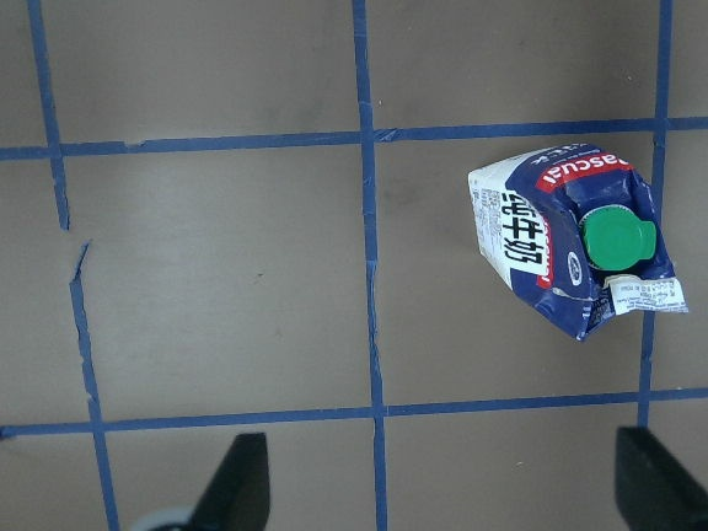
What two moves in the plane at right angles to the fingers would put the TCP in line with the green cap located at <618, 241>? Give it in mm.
right by 97 mm, then up by 41 mm
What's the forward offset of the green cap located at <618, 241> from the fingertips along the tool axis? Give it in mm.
125 mm
